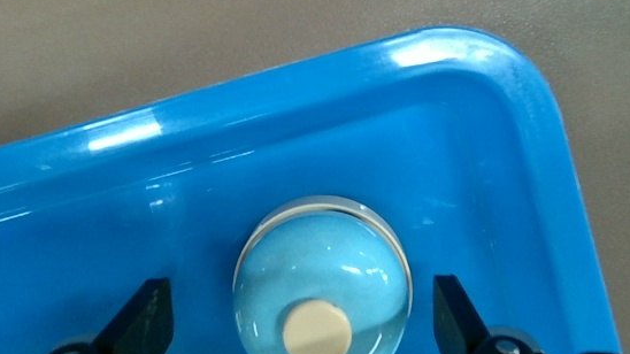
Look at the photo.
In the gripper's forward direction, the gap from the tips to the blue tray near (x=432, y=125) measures 8 mm.
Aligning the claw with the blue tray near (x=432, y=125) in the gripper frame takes 48 mm right and 58 mm up.
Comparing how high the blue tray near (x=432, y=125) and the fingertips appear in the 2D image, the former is higher.
